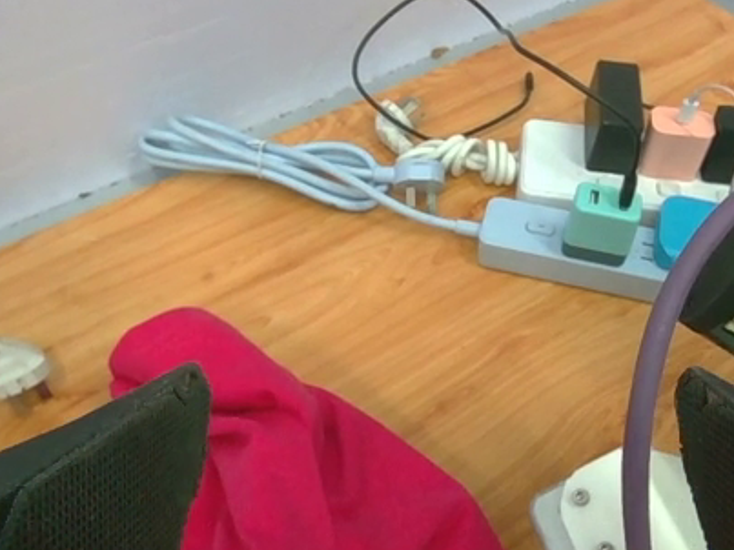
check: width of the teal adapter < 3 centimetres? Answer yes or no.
No.
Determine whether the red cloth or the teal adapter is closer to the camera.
Looks like the red cloth.
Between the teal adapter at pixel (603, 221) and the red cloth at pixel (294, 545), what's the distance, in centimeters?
Just about 26.4 centimetres.
